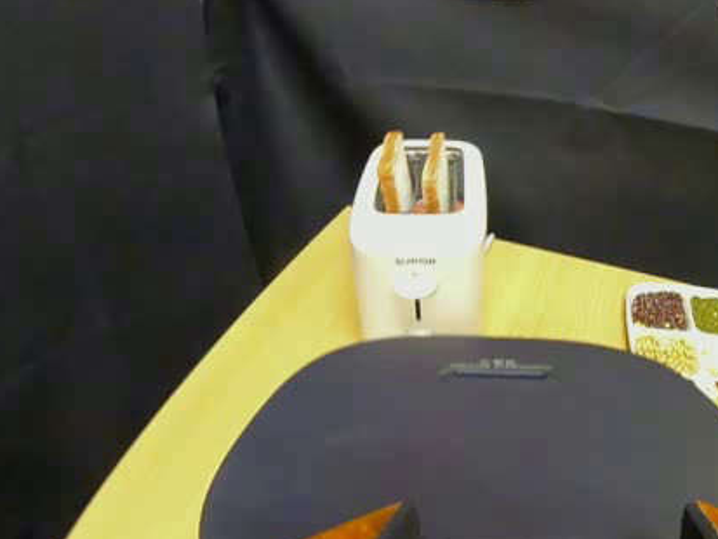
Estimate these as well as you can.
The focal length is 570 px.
Operator: Judge whether the spot at 268,35 lies more than 2 m away from the camera. Write 1 for yes and 0 for no.
Robot: 0
Operator: Judge whether the spot at 162,485 lies more than 0.2 m away from the camera. Write 1 for yes and 0 for no.
Robot: 1
Operator: Judge whether the spot at 392,383 lies more than 0.12 m away from the camera. Write 1 for yes and 0 for no.
Robot: 1
Operator: Judge whether the spot at 710,332 lies more than 0.3 m away from the camera. Write 1 for yes and 0 for no.
Robot: 1
Operator: Judge whether the spot at 428,84 lies more than 1 m away from the camera. Write 1 for yes and 0 for no.
Robot: 0
Operator: Judge whether the spot at 254,61 lies more than 0.4 m away from the camera. Write 1 for yes and 0 for no.
Robot: 1
Operator: Distance between the spot at 268,35 and the spot at 428,84 please
Use m.
Robot: ~0.258 m.
